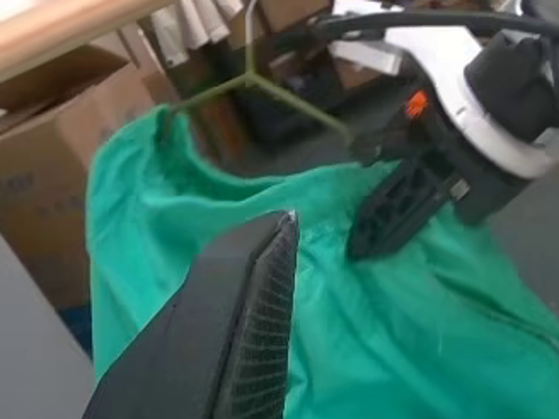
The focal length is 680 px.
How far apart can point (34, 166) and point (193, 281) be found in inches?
37.89

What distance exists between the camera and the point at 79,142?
0.978 meters

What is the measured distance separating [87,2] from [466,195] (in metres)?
0.232

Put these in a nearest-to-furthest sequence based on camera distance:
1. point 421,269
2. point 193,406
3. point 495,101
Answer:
point 193,406 → point 495,101 → point 421,269

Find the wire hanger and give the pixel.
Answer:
(251,70)

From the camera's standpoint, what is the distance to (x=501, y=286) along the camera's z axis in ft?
1.071

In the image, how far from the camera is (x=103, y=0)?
0.377 m

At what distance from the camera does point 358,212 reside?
327mm

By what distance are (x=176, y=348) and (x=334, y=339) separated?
0.275 meters

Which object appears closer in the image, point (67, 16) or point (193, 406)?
point (193, 406)

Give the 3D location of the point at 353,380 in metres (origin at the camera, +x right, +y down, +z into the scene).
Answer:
(0.038, 0.087, 0.342)

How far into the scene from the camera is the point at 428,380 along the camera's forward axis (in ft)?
1.111

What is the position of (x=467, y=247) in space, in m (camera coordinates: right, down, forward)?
(0.093, 0.019, 0.323)

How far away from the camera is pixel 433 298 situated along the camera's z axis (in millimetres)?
330

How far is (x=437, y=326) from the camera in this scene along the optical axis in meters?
0.331

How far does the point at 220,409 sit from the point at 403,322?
10.96 inches

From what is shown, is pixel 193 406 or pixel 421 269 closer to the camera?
pixel 193 406

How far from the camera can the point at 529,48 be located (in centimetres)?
25.5
